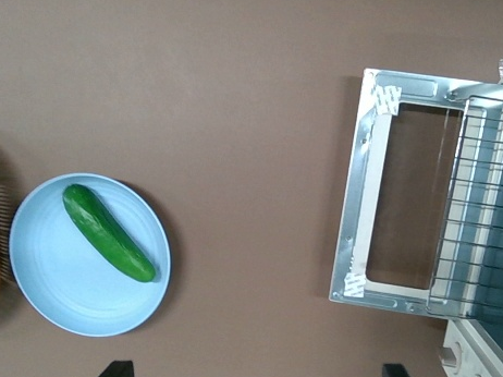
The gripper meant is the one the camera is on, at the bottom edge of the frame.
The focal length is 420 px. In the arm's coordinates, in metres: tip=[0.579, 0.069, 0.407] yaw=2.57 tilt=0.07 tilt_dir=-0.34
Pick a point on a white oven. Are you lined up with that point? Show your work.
White oven: pixel (489, 218)
Where the gripper would land: (306, 215)
Error right in the picture ~ 0.220 m
Error up in the picture ~ 0.000 m
Picture right, in the arm's axes = (cos(yaw), sin(yaw)) = (cos(2.57), sin(2.57)) = (-0.841, 0.541)
Picture up, in the arm's axes = (-sin(yaw), cos(yaw)) = (-0.541, -0.841)
Move = error right * picture right + error up * picture up = 0.220 * (-0.841, 0.541) + 0.000 * (-0.541, -0.841) = (-0.185, 0.119) m
New position = tip + move = (0.579, 0.069) + (-0.185, 0.119) = (0.394, 0.188) m
Length of the move = sqrt((-0.185)**2 + 0.119**2) = 0.220 m
Lined up (within 0.02 m)? 0.220 >= 0.02, so no
